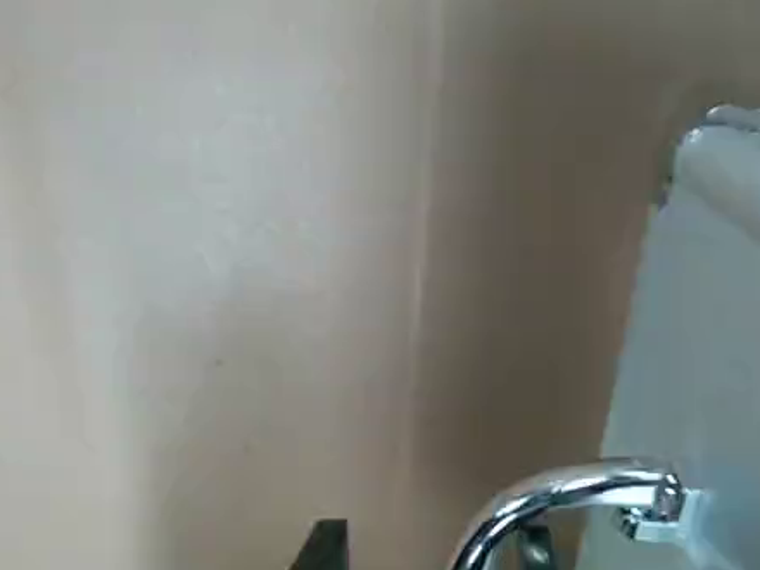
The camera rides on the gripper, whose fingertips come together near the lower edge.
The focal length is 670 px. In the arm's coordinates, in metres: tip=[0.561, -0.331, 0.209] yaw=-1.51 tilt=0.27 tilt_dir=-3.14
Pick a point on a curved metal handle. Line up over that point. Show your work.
Curved metal handle: at (560, 486)
Spot straight below the gripper: (464, 280)
Error right in the image ≈ 0.031 m
Error up in the image ≈ 0.009 m, after correcting for the viewing angle (in raw pixels, the point is below the landing spot)
Image right, in the arm's axes = (cos(yaw), sin(yaw)) = (cos(-1.51), sin(-1.51)) = (0.061, -0.998)
Image up, in the arm's axes = (-sin(yaw), cos(yaw)) = (0.998, 0.061)
Move = error right · image right + error up · image up = 0.031 · (0.061, -0.998) + 0.009 · (0.998, 0.061) = (0.011, -0.030) m
New position = tip + move = (0.561, -0.331) + (0.011, -0.030) = (0.572, -0.361) m
Distance to move = √(0.011² + (-0.030)²) = 0.032 m
Lined up to begin with (within 0.02 m)? 0.032 ≥ 0.02, so no
